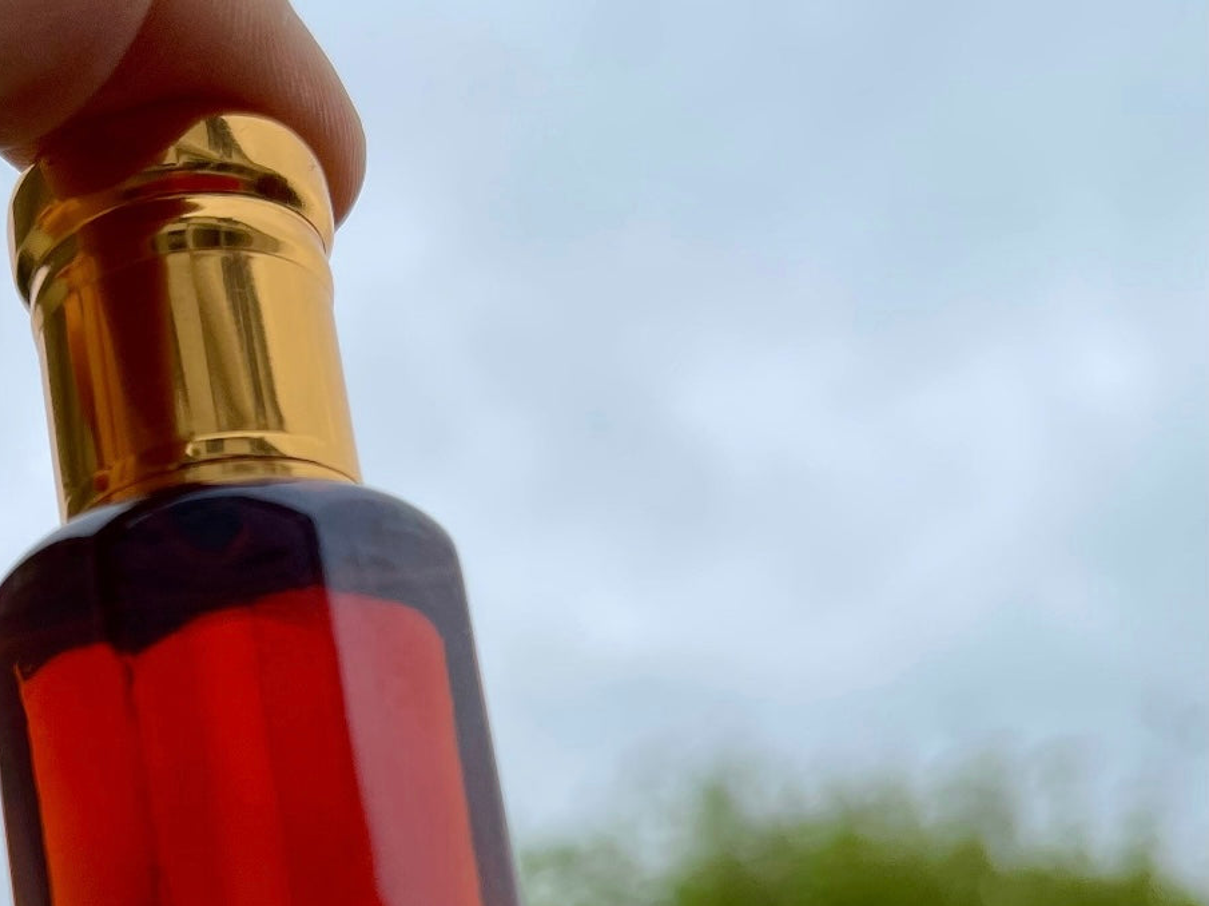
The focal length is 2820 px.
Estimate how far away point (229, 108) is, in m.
0.149
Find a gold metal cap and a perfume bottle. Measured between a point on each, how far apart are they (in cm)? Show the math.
Gold metal cap: at (183, 308), depth ≈ 14.4 cm
Perfume bottle: at (258, 802), depth ≈ 13.4 cm
Gap in the image plane ≈ 2.5 cm
Depth gap = 14.4 - 13.4 = 1.0 cm
Total distance = sqrt(gap in the image plane^2 + depth gap^2) = sqrt(2.5^2 + 1.0^2) = 2.7 cm
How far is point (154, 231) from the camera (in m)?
0.144
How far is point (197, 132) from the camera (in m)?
0.145
